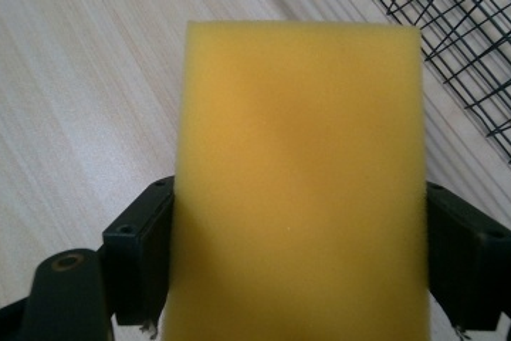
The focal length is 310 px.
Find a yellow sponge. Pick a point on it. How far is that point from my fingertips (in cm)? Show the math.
Where the fingertips would meet: pixel (286, 188), depth ≈ 11.2 cm
Yellow sponge: pixel (298, 250), depth ≈ 7.8 cm
Forward = object depth - fingertip depth = 7.8 - 11.2 = -3.4 cm
Right of the fingertips ≈ 0.0 cm
Down from the fingertips ≈ 1.4 cm
Straight-line distance = sqrt(forward^2 + right^2 + down^2) = sqrt((-3.4)^2 + 0.0^2 + 1.4^2) = 3.7 cm
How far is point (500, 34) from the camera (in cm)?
13.2
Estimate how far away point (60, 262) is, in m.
0.062
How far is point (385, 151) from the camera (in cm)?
8.0
